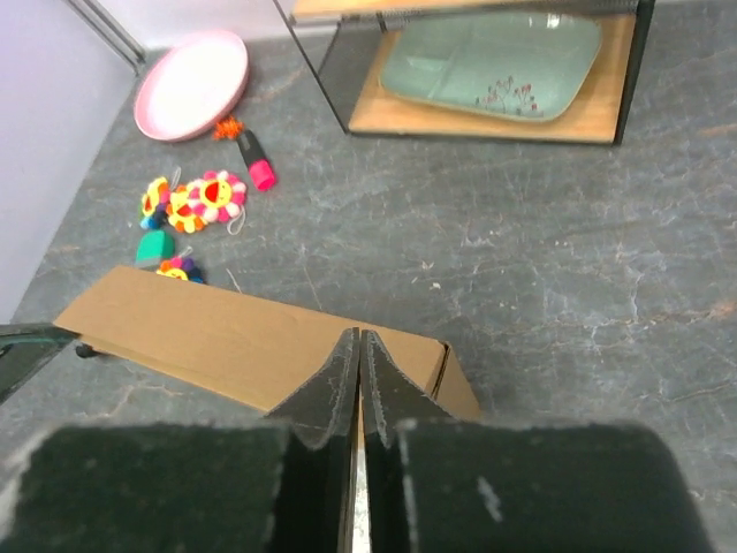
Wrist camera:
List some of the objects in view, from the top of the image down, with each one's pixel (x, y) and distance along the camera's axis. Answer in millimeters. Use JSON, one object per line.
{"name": "green plastic tray", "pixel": [519, 66], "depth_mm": 469}
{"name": "pink plate", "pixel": [202, 80], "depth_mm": 683}
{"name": "orange spiky ball", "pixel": [228, 128], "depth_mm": 615}
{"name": "colorful flower toy", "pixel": [217, 196], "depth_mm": 558}
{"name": "colorful flower toy", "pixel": [154, 202], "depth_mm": 590}
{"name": "colorful flower toy", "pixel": [182, 218], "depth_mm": 572}
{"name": "green block", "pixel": [156, 247], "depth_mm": 560}
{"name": "colorful flower toy", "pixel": [181, 267], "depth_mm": 538}
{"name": "brown cardboard box", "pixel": [251, 350], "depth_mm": 254}

